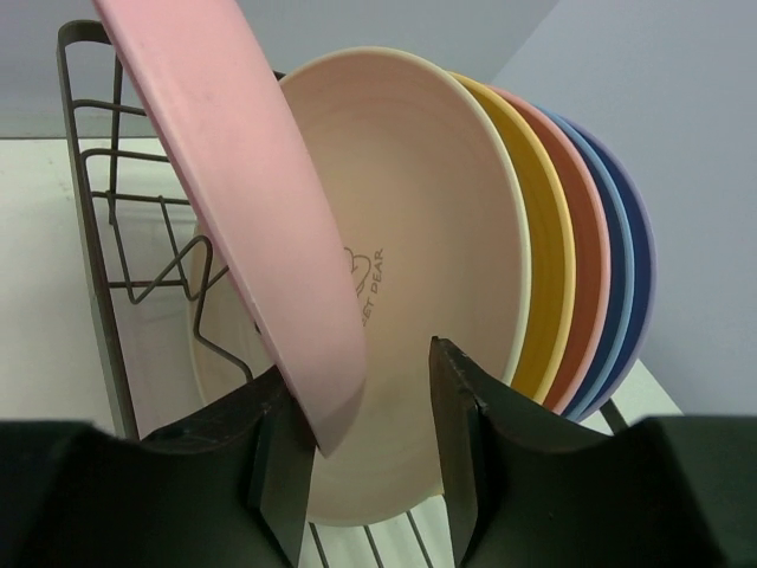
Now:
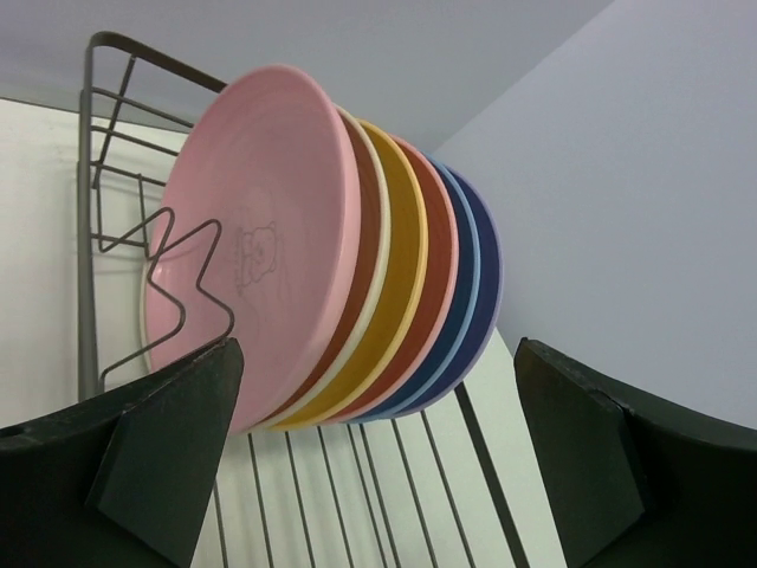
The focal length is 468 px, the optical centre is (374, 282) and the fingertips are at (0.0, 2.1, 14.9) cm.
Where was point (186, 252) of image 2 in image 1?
[234, 285]
